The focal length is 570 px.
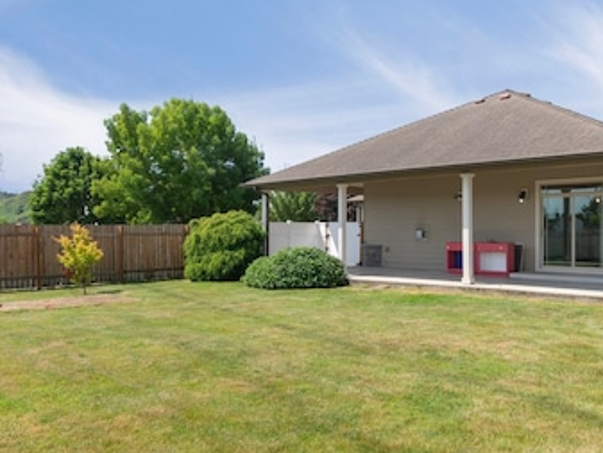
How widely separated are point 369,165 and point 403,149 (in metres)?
1.16

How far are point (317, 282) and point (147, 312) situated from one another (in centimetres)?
447

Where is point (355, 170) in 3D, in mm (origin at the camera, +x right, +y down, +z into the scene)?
(1310, -1330, 13578)

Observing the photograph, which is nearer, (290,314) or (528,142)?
(290,314)

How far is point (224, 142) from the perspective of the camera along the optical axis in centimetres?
3091

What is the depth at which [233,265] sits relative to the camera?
49.5 ft

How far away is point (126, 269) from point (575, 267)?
11419 millimetres

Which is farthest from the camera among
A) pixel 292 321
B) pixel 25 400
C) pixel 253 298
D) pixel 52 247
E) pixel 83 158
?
pixel 83 158

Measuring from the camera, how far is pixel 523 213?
13.3 meters

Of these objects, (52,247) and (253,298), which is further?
(52,247)

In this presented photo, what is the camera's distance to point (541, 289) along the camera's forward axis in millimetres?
10550

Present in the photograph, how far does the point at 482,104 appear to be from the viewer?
51.2 ft

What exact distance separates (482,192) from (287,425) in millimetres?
11266

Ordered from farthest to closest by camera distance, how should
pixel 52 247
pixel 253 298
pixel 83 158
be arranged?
pixel 83 158 > pixel 52 247 > pixel 253 298

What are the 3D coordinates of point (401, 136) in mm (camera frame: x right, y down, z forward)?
(2780, -2461, 15494)

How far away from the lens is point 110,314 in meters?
9.29

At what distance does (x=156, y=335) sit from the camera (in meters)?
7.22

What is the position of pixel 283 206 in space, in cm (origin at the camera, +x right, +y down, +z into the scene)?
(-80, -94, 2717)

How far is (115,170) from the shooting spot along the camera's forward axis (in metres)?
33.5

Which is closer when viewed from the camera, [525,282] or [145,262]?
[525,282]

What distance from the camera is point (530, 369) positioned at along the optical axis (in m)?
5.21

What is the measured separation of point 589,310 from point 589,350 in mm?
3125

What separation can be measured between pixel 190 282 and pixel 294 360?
389 inches
